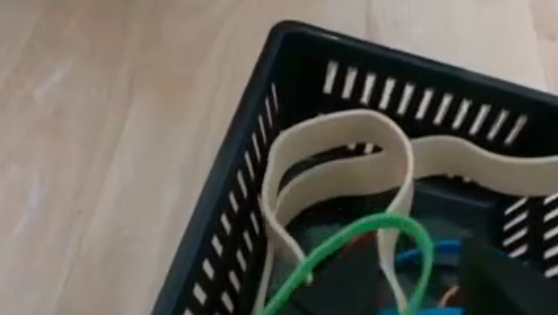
Q1. Let me know the depth of the spot at pixel 194,93. Measure in meters. Roughly is fine. Return JSON.
A1. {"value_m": 0.22}

Q2. Give the depth of the spot at pixel 176,233 relative to the camera. Measure in meters. Roughly is fine. Return JSON.
A2. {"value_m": 0.19}

Q3. From the spot at pixel 194,93, how far is the spot at pixel 52,200, in meters? Roughly is fine. Return JSON.
A3. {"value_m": 0.07}

Q4. From this vantage point, how far off is the spot at pixel 429,167, in meters? Roughly is fine. Return JSON.
A4. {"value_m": 0.17}

Q5. Need depth of the spot at pixel 52,200 from the camera. Measure in meters. Roughly is fine. Return JSON.
A5. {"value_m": 0.19}

Q6. Distance, the spot at pixel 429,167 to the spot at pixel 519,147, in meters? Roughly is fine. Return JSON.
A6. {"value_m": 0.04}

